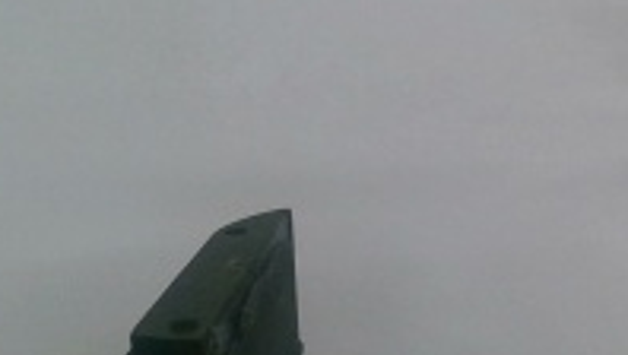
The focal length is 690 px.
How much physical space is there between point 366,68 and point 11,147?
0.323ft

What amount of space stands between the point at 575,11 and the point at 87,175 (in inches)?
6.83

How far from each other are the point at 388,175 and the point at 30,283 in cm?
8.9

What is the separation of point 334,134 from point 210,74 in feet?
0.13

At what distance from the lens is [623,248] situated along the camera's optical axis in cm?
17.3

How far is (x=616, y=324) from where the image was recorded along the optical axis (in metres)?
0.16

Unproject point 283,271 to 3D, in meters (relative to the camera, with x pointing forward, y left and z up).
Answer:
(0.093, 0.004, -0.013)

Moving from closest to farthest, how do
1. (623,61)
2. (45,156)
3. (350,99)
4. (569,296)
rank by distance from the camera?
(569,296), (45,156), (350,99), (623,61)

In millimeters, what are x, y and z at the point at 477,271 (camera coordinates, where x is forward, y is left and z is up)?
(166, -41, -23)

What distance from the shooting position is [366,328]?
0.506 feet

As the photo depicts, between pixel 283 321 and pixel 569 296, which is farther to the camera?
pixel 569 296

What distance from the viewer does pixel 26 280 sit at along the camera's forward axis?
0.521 ft

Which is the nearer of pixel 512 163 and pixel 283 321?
pixel 283 321

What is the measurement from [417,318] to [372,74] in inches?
3.37

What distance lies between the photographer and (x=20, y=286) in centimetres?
15.8

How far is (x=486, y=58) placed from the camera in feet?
0.73

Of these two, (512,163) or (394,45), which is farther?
(394,45)

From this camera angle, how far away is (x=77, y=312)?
15.4cm

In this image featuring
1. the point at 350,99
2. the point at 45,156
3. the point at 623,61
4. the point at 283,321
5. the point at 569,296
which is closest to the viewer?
the point at 283,321

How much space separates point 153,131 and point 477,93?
3.72 inches

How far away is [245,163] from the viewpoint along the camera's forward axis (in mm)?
186

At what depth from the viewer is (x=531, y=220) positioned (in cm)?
17.8

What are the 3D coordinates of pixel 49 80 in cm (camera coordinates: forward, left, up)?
(20.1, 7.0, 2.5)
